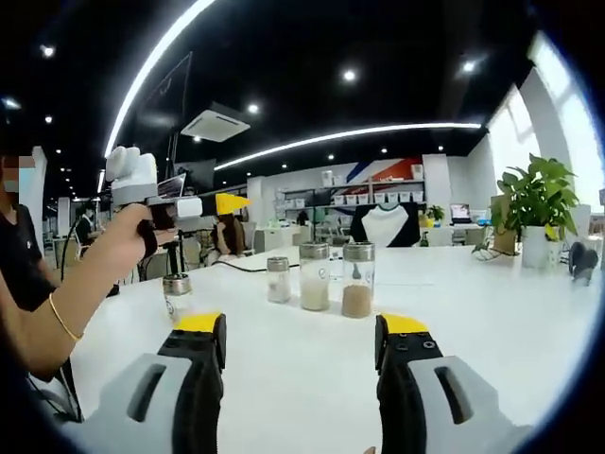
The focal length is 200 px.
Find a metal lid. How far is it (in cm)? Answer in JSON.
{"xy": [316, 251], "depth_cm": 33.8}
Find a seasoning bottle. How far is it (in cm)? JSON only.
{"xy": [278, 265], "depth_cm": 38.2}
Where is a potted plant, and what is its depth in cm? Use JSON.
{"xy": [436, 212], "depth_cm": 258.5}
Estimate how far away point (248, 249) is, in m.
2.369
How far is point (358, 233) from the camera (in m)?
1.248
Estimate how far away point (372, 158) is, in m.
5.149
